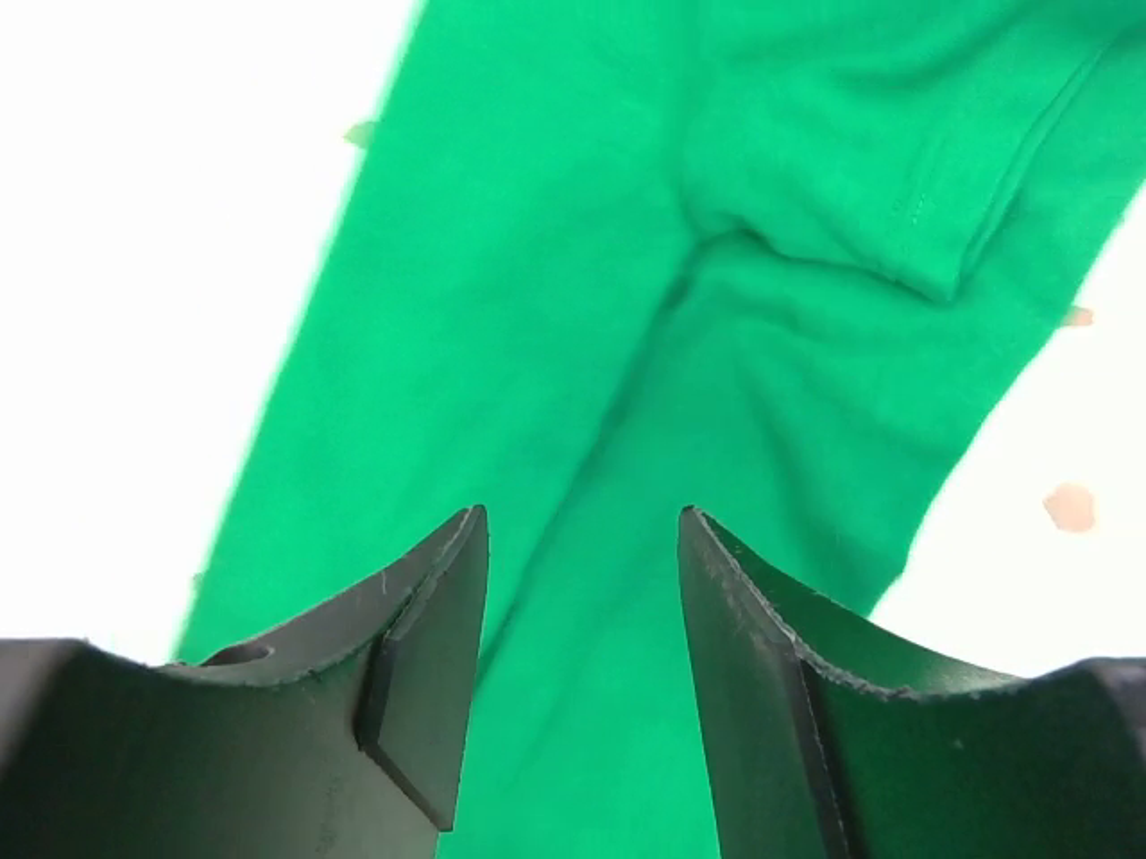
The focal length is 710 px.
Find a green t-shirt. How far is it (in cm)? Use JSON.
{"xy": [729, 258], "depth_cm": 21.6}
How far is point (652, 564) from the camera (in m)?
0.238
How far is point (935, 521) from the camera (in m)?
0.224
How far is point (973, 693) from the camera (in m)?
0.043
